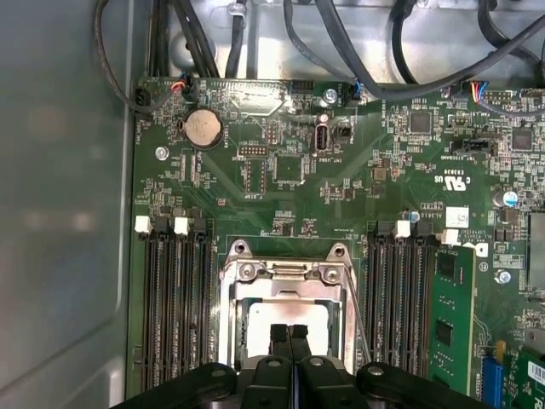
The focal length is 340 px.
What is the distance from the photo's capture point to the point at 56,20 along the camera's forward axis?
0.126 metres

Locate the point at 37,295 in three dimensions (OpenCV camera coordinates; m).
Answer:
(-0.084, 0.032, 0.121)

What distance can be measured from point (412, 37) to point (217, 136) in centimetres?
13.4

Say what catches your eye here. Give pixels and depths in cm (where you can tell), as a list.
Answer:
- thin wire locking lever (357, 311)
- cpu cover (285, 273): 18.4 cm

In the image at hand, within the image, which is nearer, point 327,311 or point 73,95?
point 73,95

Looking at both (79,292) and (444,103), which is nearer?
(79,292)

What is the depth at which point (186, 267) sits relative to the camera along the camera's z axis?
189mm

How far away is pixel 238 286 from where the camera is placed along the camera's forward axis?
7.26 inches

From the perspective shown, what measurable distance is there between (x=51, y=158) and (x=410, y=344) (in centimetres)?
19.5

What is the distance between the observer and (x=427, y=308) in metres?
0.185

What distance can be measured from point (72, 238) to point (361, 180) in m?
0.146

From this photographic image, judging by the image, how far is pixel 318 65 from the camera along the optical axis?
0.670ft

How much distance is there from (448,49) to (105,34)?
7.63 inches

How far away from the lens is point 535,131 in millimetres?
190

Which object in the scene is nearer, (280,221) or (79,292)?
(79,292)

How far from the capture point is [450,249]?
16.9 cm

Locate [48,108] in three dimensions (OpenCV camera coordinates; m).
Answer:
(-0.082, -0.037, 0.124)

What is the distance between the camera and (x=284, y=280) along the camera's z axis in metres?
0.184
